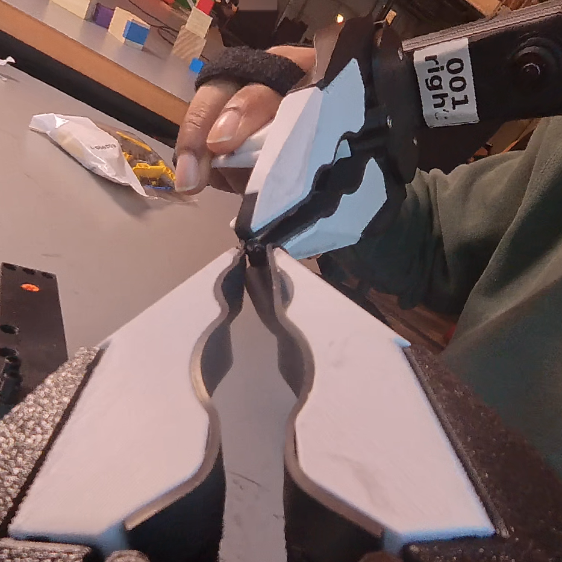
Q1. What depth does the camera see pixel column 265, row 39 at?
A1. 326.3 centimetres

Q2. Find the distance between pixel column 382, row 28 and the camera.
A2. 22.8 centimetres

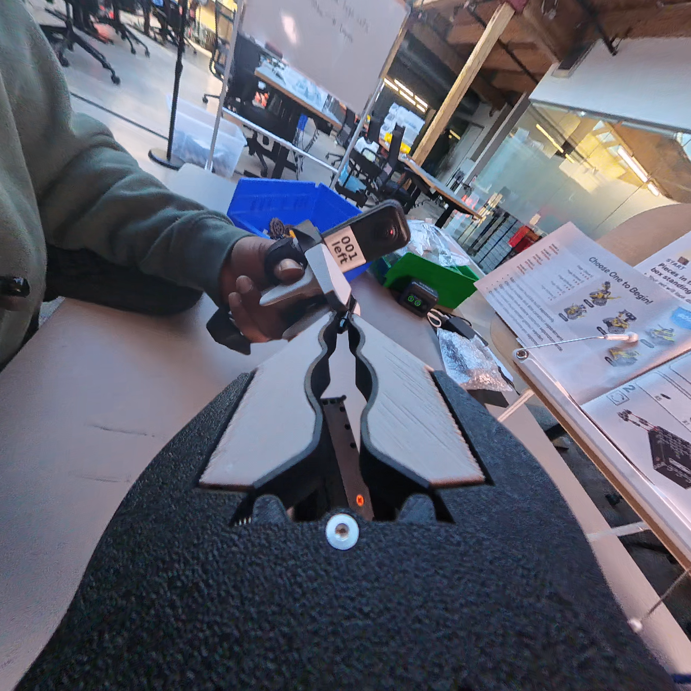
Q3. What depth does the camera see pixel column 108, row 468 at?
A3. 21.0 centimetres

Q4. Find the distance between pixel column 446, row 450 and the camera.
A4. 7.1 centimetres

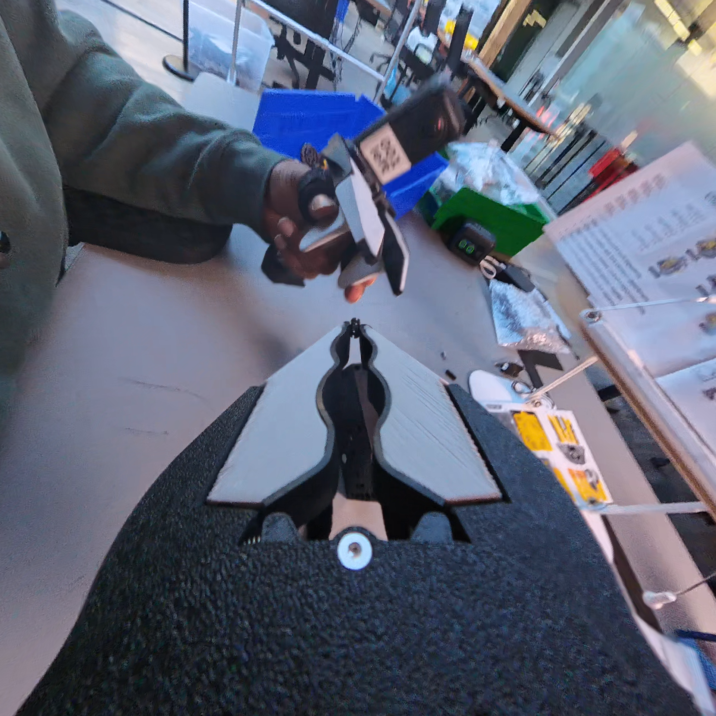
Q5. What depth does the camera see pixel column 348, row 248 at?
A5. 24.1 centimetres

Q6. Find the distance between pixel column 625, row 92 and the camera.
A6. 400.6 centimetres

